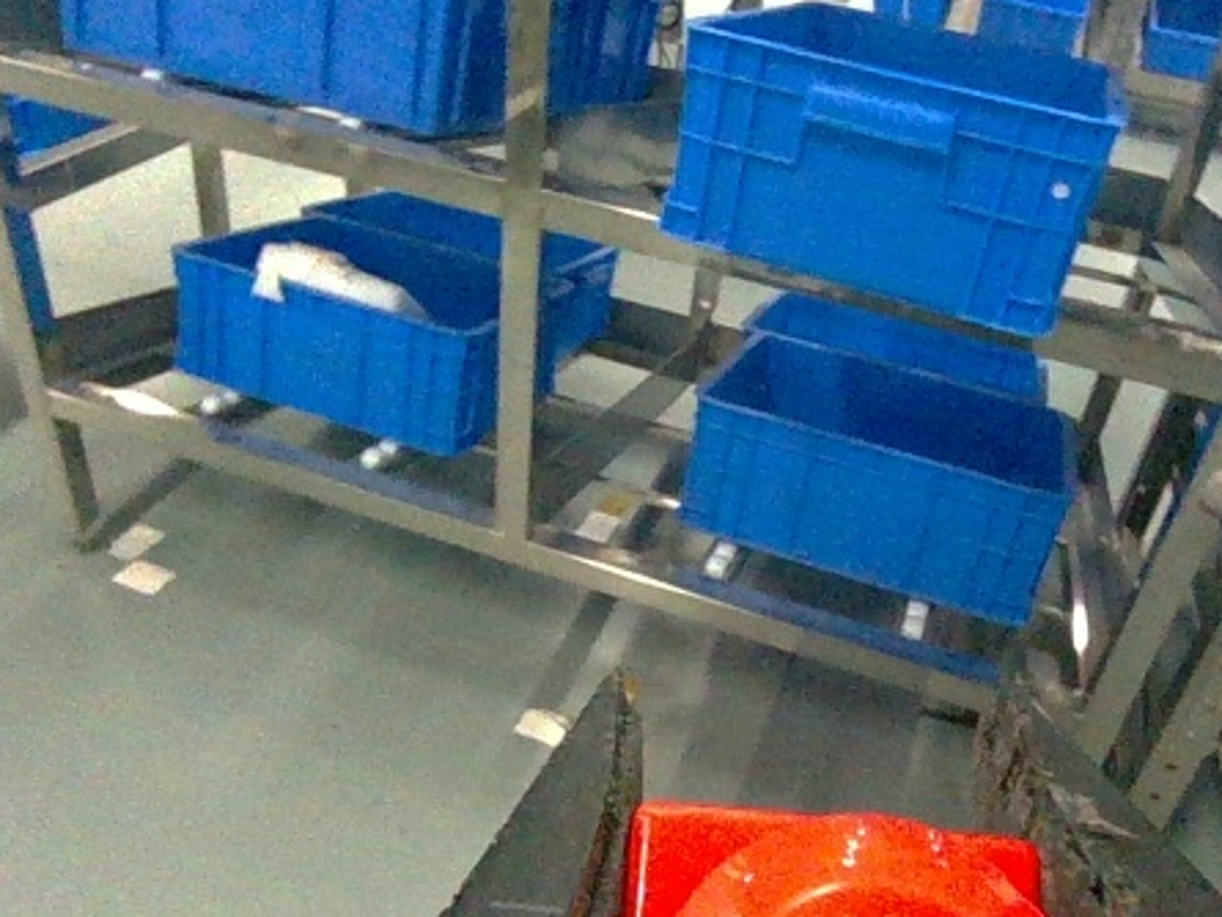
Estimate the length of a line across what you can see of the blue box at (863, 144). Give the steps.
True span ≈ 30.9 cm
Edges: (687, 94), (1089, 208)
Span in the image = √((1089 - 687)² + (208 - 94)²) = 418 px
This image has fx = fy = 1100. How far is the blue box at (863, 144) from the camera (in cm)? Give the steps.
Depth = focal length · true span / span in the image = 1100 · 30.9 / 418 = 81.3 cm
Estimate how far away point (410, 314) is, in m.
1.367
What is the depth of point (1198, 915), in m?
0.070
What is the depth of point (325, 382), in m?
1.363
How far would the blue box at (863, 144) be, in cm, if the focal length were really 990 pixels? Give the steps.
Depth = focal length · true span / span in the image = 990 · 30.9 / 418 = 73.2 cm
